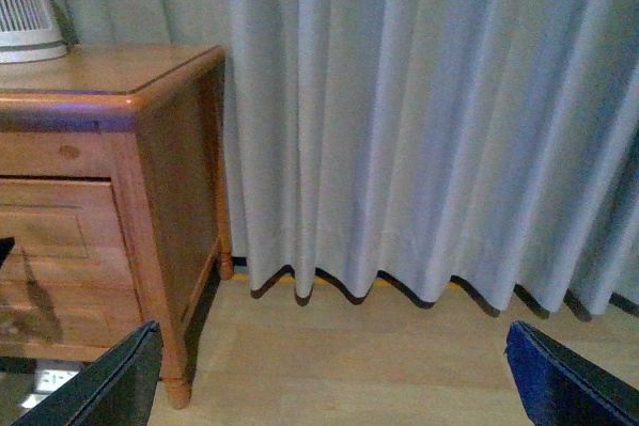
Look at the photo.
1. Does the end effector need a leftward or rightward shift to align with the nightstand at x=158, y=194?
Left.
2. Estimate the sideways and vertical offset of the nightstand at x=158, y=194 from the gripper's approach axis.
Left: 6.8 inches, down: 5.3 inches.
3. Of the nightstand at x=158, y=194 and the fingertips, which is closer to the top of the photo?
The nightstand at x=158, y=194.
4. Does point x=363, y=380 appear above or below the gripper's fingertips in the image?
Below.
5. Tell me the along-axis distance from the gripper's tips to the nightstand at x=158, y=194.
15.3 inches.
